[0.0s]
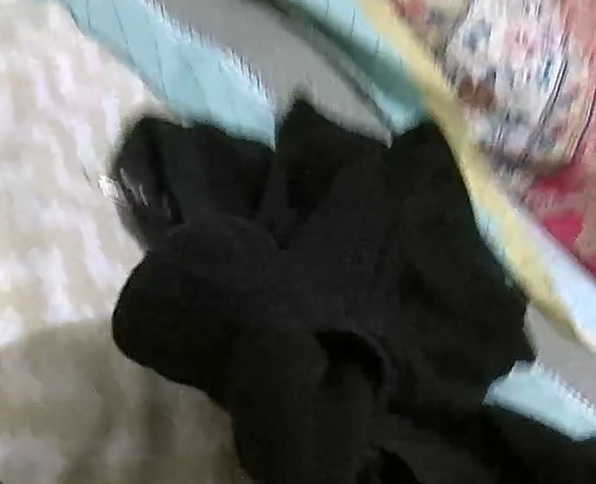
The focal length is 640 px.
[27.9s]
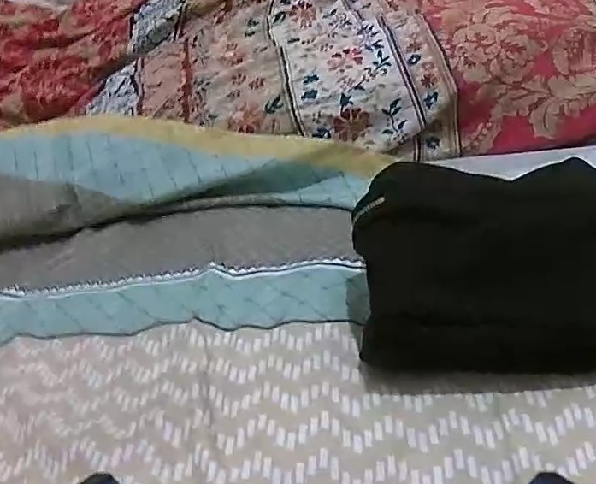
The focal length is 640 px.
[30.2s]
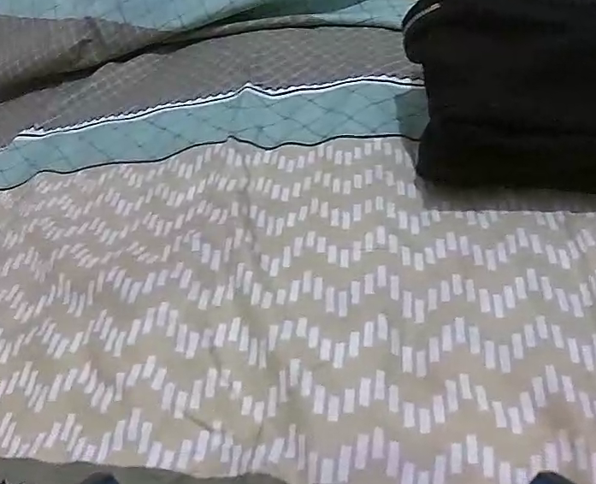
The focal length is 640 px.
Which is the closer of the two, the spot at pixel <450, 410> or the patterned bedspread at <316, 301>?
the spot at pixel <450, 410>
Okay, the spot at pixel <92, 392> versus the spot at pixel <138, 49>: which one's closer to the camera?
the spot at pixel <92, 392>
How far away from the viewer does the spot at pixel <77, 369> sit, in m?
around 0.323 m
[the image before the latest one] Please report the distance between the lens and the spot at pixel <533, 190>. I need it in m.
around 0.454 m
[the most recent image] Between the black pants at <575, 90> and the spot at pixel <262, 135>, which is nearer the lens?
the black pants at <575, 90>
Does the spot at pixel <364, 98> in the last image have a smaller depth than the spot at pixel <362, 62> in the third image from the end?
yes
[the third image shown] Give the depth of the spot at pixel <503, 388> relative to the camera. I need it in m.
around 0.275 m
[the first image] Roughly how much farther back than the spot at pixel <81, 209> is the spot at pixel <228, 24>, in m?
around 0.175 m
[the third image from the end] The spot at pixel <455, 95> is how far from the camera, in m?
around 0.606 m
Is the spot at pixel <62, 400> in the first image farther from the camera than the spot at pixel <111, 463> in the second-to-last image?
no
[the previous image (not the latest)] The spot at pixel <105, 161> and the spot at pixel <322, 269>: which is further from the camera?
the spot at pixel <105, 161>
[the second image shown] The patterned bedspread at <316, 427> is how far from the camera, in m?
around 0.390 m
